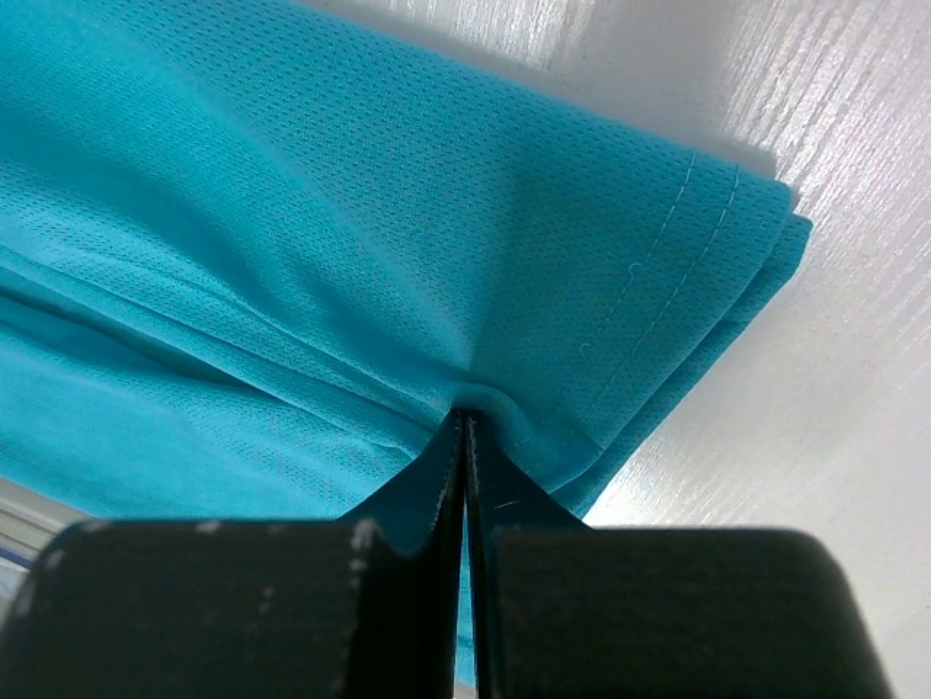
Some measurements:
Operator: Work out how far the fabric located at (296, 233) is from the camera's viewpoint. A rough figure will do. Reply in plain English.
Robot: The camera is separated from the fabric by 14 cm.
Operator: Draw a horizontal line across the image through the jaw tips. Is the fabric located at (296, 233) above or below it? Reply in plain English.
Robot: In the image, the fabric located at (296, 233) is above the jaw tips.
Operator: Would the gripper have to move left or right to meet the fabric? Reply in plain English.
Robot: With respect to the fingers, the fabric is located on the left.
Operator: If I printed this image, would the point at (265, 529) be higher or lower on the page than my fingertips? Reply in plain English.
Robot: The point at (265, 529) is lower in the image.
